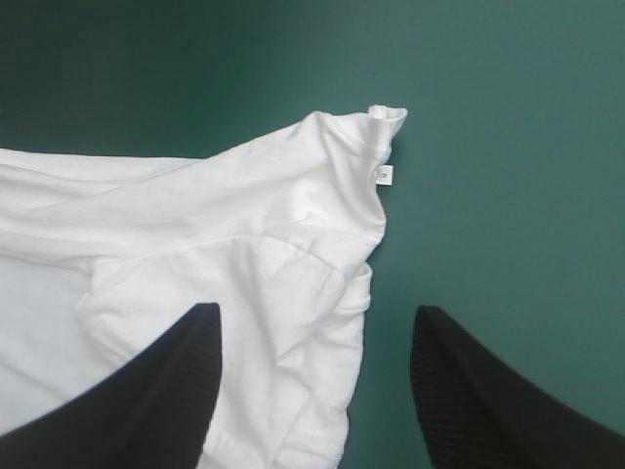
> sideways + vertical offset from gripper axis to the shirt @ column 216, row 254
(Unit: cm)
Left: 7.5 centimetres / down: 8.9 centimetres.
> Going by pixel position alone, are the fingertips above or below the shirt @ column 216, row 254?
Below.
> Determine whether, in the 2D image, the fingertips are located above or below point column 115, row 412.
Above.
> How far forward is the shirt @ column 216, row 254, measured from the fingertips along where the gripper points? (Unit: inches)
About 9.1 inches.
